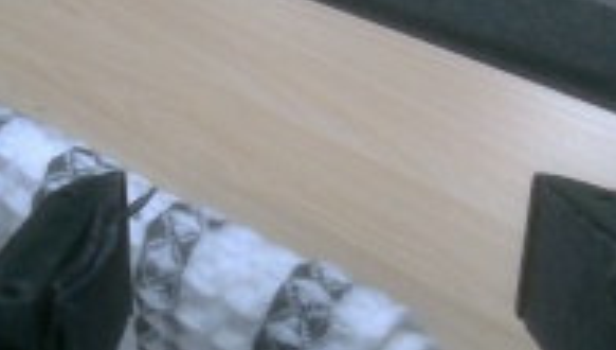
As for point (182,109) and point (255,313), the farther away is point (182,109).
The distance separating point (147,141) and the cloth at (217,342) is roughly 315mm.
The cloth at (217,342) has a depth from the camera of 153mm.
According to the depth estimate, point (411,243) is 392mm from the camera.
